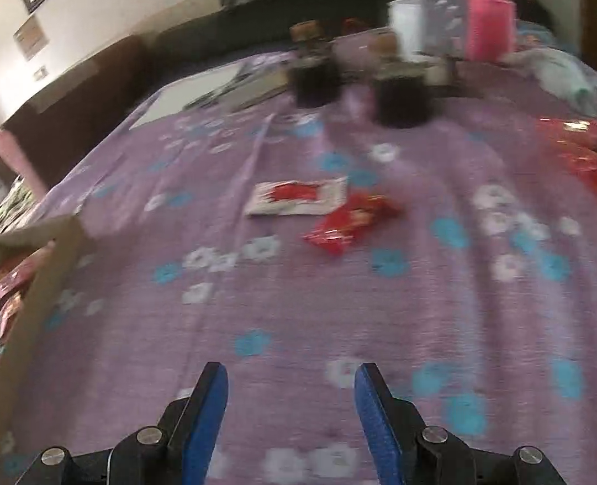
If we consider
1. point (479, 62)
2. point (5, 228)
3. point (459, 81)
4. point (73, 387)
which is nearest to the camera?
point (73, 387)

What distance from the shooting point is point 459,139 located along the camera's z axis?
26.8 cm

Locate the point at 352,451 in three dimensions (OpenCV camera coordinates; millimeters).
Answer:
(26, 95, 134)

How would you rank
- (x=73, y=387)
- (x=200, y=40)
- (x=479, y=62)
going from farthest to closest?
(x=200, y=40)
(x=479, y=62)
(x=73, y=387)

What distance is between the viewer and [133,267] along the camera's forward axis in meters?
0.27

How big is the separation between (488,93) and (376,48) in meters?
0.15

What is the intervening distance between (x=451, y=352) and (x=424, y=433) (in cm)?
9.3

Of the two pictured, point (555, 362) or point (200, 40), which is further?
point (200, 40)

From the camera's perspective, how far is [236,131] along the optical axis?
0.40 m

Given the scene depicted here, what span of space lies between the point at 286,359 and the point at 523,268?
0.489 ft

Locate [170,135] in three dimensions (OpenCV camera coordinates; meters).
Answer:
(-0.187, -0.164, 0.465)

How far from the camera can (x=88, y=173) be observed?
0.47 meters

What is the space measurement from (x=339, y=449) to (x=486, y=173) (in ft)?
0.71

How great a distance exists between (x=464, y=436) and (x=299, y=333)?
0.345ft

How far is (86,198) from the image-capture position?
1.316ft

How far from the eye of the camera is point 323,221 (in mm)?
227

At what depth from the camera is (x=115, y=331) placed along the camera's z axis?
0.735 ft

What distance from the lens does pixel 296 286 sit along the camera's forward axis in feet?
0.69

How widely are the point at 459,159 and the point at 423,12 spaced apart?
20.0cm

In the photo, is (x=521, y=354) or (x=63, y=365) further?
(x=63, y=365)

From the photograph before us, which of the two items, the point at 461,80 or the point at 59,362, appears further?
the point at 461,80

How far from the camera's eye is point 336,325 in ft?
0.61

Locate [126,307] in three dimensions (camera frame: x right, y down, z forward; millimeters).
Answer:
(-134, 48, 238)
